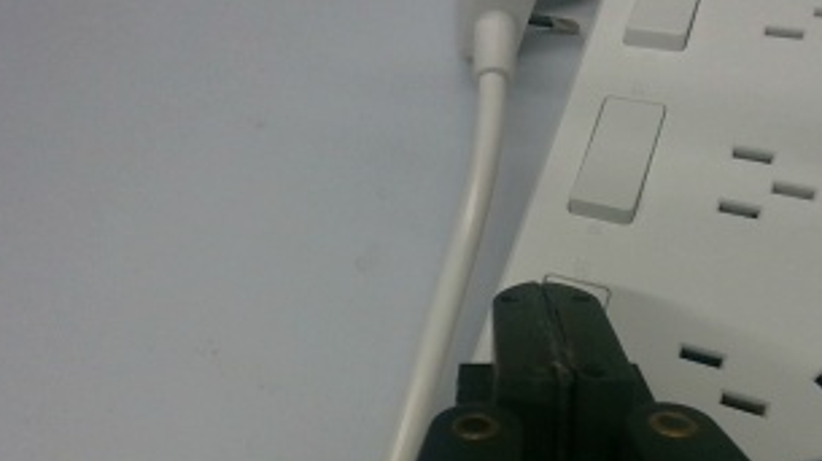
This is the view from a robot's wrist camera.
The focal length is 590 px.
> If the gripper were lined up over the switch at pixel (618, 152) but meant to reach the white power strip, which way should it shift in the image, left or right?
right
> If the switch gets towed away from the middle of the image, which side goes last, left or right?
left
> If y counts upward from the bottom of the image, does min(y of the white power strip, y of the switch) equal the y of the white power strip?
yes
